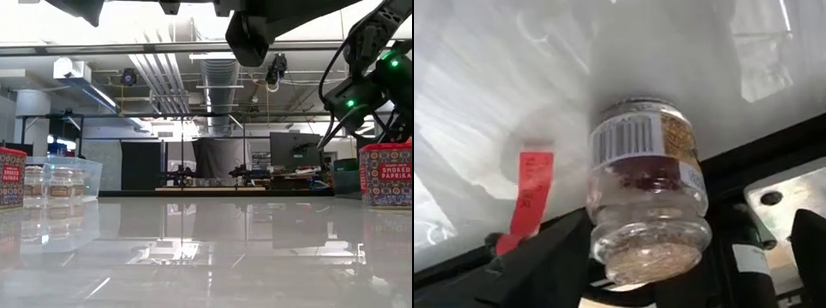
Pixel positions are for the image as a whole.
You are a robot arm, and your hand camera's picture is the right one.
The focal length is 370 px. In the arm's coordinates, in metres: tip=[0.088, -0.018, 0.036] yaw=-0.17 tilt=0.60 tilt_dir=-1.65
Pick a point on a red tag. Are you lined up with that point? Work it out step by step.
Red tag: at (529, 193)
Where the gripper would land, going straight down: (690, 161)
Error right in the image: about -0.066 m
Error up in the image: about -0.037 m
Image right, in the arm's axes = (cos(yaw), sin(yaw)) = (cos(-0.17), sin(-0.17)) = (0.986, -0.169)
Image up, in the arm's axes = (-sin(yaw), cos(yaw)) = (0.169, 0.986)
Move = error right * image right + error up * image up = -0.066 * (0.986, -0.169) + (-0.037) * (0.169, 0.986) = (-0.071, -0.025) m
Goal = tip + move = (0.088, -0.018) + (-0.071, -0.025) = (0.017, -0.043) m
Length of the move = sqrt((-0.071)^2 + (-0.025)^2) = 0.075 m
Lined up (within 0.02 m)? 0.075 >= 0.02, so no
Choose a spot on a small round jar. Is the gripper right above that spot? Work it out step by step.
Small round jar: at (647, 188)
Where the gripper would land, going straight down: (690, 161)
Error right in the image: about -0.014 m
Error up in the image: about 0.001 m
Image right, in the arm's axes = (cos(yaw), sin(yaw)) = (cos(-0.17), sin(-0.17)) = (0.986, -0.169)
Image up, in the arm's axes = (-sin(yaw), cos(yaw)) = (0.169, 0.986)
Move = error right * image right + error up * image up = -0.014 * (0.986, -0.169) + 0.001 * (0.169, 0.986) = (-0.014, 0.003) m
Goal = tip + move = (0.088, -0.018) + (-0.014, 0.003) = (0.074, -0.015) m
Length of the move = sqrt((-0.014)^2 + 0.003^2) = 0.014 m
Lined up (within 0.02 m)? 0.014 < 0.02, so yes
